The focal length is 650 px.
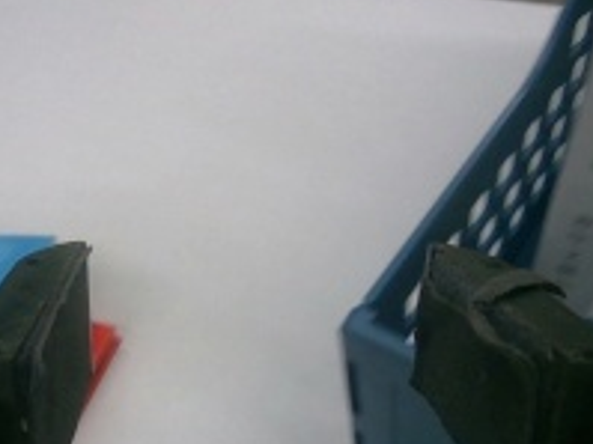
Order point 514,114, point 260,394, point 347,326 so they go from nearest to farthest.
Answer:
point 347,326, point 514,114, point 260,394

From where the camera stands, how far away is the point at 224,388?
23.1 centimetres

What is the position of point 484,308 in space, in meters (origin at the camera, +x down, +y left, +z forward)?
(0.011, -0.023, 0.085)

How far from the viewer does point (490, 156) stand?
17.6 centimetres

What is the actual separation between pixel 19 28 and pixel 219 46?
161mm

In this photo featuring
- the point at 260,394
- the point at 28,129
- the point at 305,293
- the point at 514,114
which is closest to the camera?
the point at 514,114

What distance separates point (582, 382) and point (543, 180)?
0.187 metres

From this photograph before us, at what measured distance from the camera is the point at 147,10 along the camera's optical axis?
0.430m

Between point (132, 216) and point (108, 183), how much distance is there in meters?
0.030

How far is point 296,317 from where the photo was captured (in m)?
0.249

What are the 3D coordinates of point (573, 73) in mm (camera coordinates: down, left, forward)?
(-46, -84, 218)

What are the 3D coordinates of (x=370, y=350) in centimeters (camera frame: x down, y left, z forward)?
(2.7, -1.5, 13.8)

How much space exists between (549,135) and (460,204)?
0.074m

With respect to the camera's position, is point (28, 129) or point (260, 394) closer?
point (260, 394)

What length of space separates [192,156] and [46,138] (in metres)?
0.092

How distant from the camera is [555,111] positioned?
220 mm

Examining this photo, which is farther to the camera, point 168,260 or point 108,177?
point 108,177

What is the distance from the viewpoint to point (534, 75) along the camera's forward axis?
0.608ft

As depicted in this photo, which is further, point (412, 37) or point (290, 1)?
point (290, 1)

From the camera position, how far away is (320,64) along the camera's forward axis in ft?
1.185

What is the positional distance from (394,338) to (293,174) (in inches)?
6.99

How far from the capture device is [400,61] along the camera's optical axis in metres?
0.354

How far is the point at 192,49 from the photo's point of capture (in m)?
0.389
